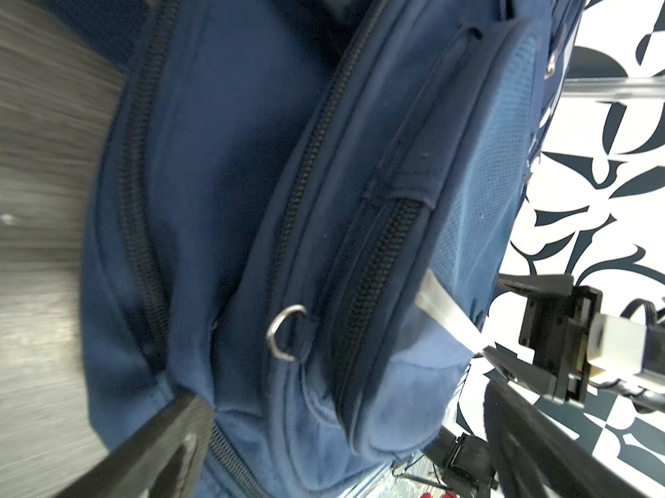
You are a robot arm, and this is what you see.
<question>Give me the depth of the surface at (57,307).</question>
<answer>11.3 cm</answer>
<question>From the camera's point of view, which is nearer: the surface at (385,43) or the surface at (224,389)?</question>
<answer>The surface at (385,43)</answer>
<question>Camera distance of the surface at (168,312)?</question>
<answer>9.7 cm</answer>
